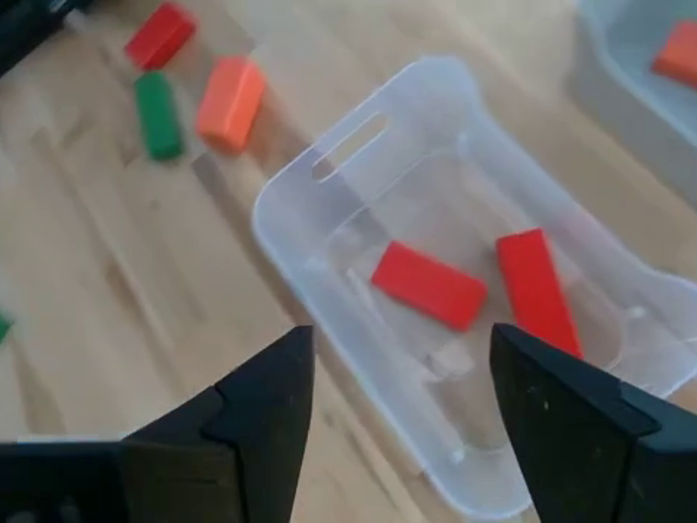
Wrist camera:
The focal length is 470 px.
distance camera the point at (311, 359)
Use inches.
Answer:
Around 3.9 inches.
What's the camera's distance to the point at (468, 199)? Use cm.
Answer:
The camera is 30.5 centimetres from the point at (468, 199).
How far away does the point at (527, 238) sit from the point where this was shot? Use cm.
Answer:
27.1 centimetres, roughly.
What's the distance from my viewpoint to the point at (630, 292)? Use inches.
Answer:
Roughly 10.2 inches from the viewpoint.
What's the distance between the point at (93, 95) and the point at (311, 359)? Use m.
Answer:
Estimated: 0.419 metres.
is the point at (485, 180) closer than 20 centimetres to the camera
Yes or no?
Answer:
No
